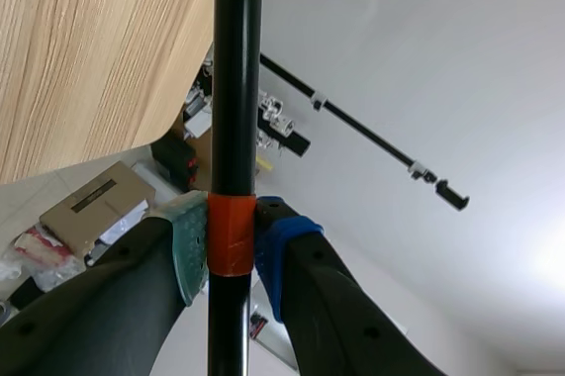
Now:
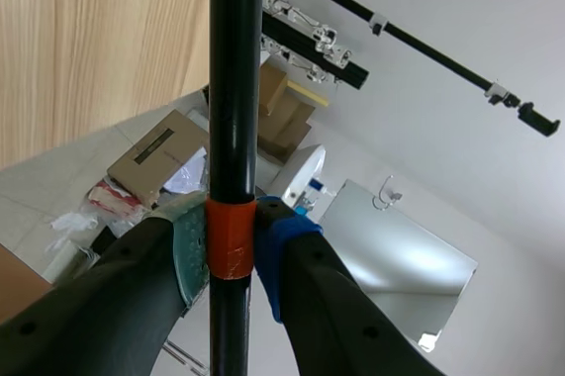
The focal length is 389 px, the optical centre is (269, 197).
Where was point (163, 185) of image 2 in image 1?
[100, 236]
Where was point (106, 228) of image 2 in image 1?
[29, 279]
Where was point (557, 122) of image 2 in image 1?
[467, 198]
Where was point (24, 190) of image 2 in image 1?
out of view
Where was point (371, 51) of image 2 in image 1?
[312, 125]
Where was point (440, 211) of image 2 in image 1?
[373, 276]
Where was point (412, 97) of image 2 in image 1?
[348, 168]
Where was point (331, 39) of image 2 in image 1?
[278, 109]
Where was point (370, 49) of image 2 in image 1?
[311, 123]
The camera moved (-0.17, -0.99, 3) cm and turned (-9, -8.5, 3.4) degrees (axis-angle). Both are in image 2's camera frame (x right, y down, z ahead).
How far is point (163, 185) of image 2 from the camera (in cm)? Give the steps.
Same point in image 1: (100, 236)
Lens distortion: small
Without the rotation = (100, 236) rotated by (9, 8.5, -3.4) degrees = (166, 182)
Disparity in x = 166 − 163 = 3 px, too small to triangulate
Depth ≈ 181.2 cm
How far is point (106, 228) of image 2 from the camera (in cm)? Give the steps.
Same point in image 1: (29, 279)
Lens distortion: small
Without the rotation = (29, 279) rotated by (9, 8.5, -3.4) degrees = (110, 224)
Disparity in x = 110 − 106 = 4 px, too small to triangulate
Depth ≈ 208.5 cm
